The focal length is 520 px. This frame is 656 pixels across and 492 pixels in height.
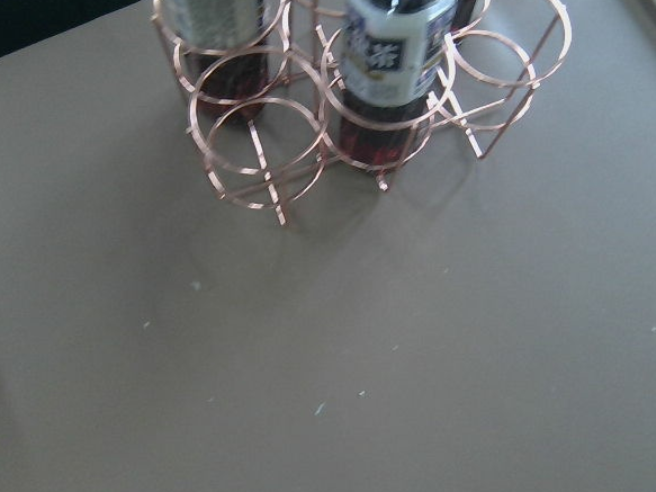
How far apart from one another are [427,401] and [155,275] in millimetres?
231

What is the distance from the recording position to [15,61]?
1.501 feet

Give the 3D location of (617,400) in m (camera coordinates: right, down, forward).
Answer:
(0.224, 0.120, 0.399)

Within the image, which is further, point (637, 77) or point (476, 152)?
point (637, 77)

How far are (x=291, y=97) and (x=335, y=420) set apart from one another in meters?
0.273

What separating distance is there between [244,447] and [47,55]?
1.216ft

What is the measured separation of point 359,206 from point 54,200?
0.246m

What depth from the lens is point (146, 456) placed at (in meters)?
0.373

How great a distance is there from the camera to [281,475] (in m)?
0.373

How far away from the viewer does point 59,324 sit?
0.397 meters

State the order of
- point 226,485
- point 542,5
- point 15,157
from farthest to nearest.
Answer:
point 542,5
point 15,157
point 226,485

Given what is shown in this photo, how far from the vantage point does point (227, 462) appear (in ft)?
1.229

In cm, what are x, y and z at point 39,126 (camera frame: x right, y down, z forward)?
(-24.0, -9.9, 44.2)

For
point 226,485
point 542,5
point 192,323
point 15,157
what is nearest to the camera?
point 226,485

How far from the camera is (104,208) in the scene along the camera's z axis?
0.425 metres

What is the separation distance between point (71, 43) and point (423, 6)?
0.329 m

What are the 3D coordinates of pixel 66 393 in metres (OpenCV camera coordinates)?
(-0.191, 0.108, 0.383)

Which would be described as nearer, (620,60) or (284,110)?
(284,110)

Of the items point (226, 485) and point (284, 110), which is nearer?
point (226, 485)

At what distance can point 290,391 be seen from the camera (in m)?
0.391

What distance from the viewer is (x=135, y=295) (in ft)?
1.332

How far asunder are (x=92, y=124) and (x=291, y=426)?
29.7cm

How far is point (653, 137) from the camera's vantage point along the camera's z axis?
466 millimetres
